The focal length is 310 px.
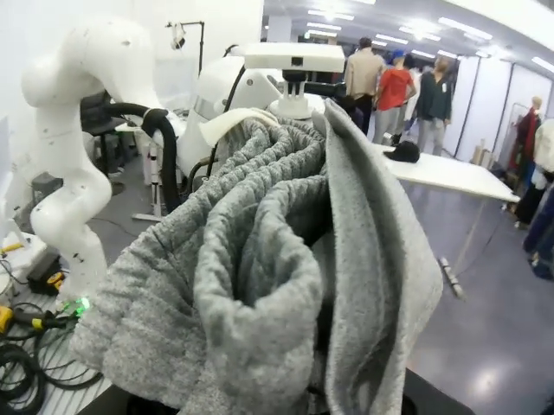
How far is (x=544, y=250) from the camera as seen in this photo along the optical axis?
2338 millimetres

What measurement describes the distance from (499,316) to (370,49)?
3.361 meters

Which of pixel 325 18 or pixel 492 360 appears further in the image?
pixel 325 18

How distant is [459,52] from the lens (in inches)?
169.51

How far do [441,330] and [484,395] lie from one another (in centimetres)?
54.4

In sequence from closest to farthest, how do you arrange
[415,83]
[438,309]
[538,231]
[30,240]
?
[30,240] → [438,309] → [538,231] → [415,83]

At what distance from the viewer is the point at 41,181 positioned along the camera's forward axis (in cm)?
224.2

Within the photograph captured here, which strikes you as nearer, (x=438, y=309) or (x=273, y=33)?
(x=438, y=309)

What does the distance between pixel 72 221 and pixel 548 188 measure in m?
3.998

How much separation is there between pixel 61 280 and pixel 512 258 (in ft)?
11.315

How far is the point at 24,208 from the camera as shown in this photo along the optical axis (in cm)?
238.1

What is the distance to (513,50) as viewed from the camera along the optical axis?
326.0 centimetres

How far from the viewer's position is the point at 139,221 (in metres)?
2.485

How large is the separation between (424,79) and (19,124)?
476.1 cm

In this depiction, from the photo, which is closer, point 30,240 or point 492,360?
point 30,240

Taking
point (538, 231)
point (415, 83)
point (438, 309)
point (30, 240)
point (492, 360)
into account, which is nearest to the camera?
point (30, 240)

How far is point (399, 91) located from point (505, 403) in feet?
10.861

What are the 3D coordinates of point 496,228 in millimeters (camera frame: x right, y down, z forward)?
(2513, 149, 2984)

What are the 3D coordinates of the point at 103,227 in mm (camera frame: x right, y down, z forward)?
(-1444, 101, 2335)

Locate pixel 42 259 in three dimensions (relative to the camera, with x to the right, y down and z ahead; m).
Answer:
(-0.803, 0.151, 0.856)

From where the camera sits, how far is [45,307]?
2.460 ft

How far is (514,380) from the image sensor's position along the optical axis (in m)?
1.337

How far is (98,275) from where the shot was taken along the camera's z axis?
734mm
